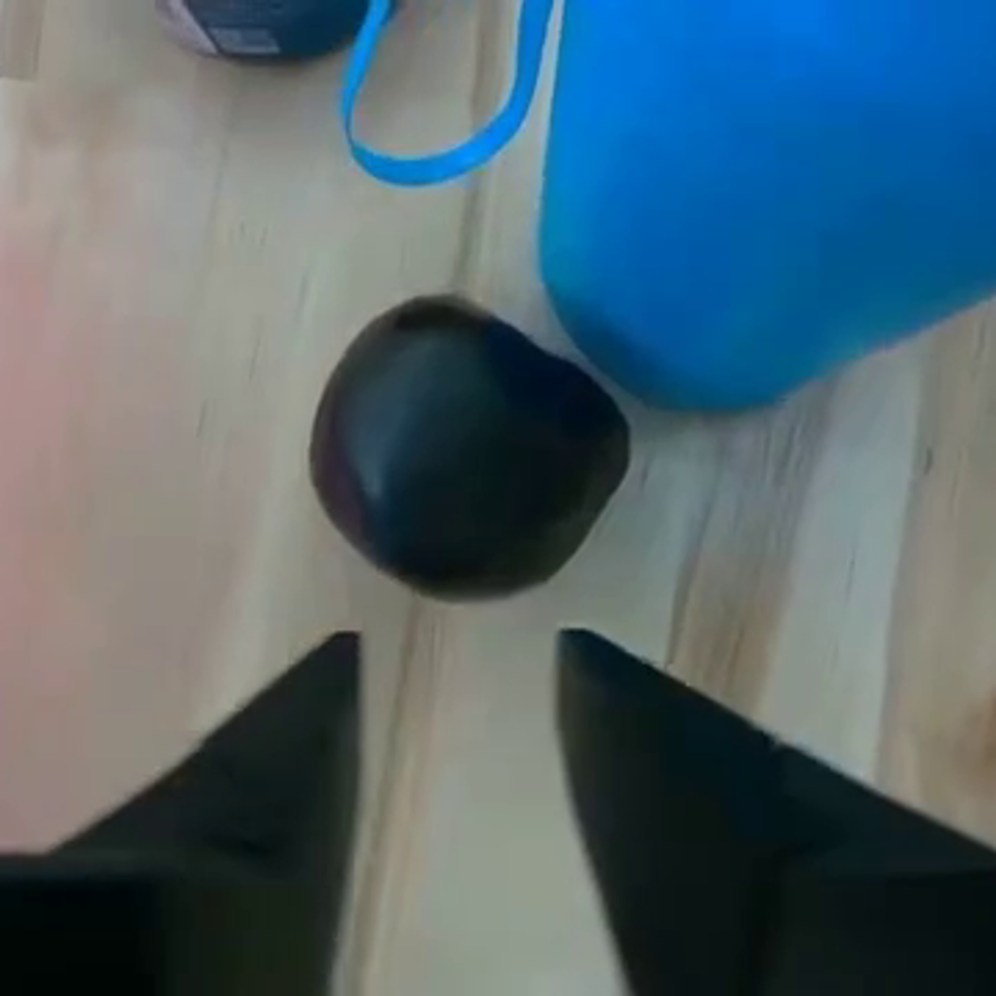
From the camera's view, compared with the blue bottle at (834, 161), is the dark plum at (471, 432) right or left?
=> left
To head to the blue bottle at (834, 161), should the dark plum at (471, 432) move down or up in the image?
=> up
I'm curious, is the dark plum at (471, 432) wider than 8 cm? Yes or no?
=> No.
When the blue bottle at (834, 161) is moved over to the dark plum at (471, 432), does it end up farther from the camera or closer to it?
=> farther
